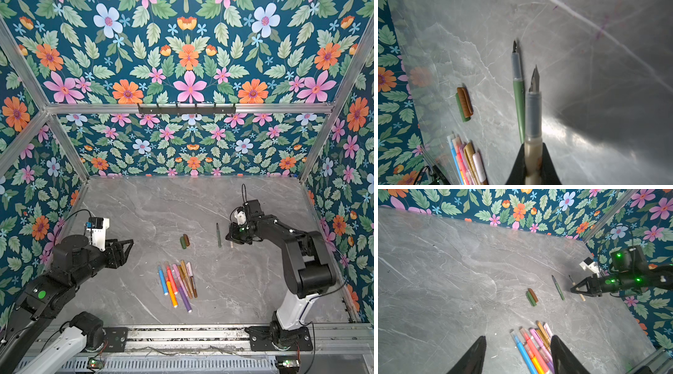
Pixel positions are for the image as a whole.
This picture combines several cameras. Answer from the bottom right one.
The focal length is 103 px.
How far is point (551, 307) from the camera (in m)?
0.416
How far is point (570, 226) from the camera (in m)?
0.711
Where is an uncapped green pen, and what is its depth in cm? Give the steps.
Position in the image: (558, 288)
Edge pixels: (552, 274), (563, 300)
Span in the image = √((563 - 552)² + (300 - 274)²) = 28 px
Physical span ≈ 12.3 cm
Depth = focal length × physical span / span in the image = 103 × 12.3 / 28 = 45.2 cm
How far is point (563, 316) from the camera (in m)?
0.413
